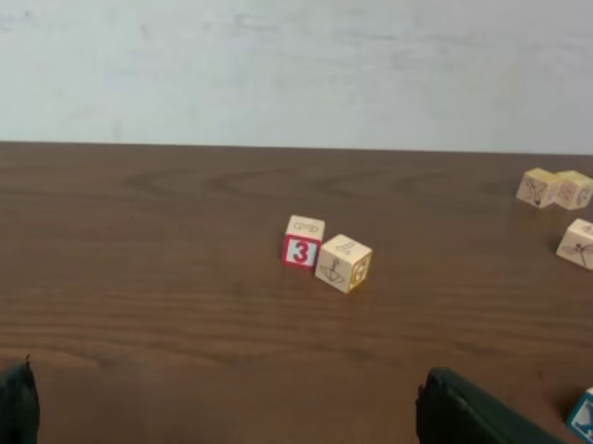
What's the camera's distance to the spot at pixel (157, 231)? Reply in plain English. -> The depth is 17.1 in.
What's the camera's distance to the spot at pixel (36, 135)? Reply in plain English. -> The depth is 21.7 in.
What's the camera's distance to the spot at pixel (164, 161)? Reply in plain English. -> The depth is 21.7 in.
What's the camera's distance to the spot at pixel (65, 82)? Reply in plain English. -> The depth is 20.8 in.
What's the camera's distance to the spot at pixel (279, 45)? Reply in plain English. -> The depth is 22.1 in.
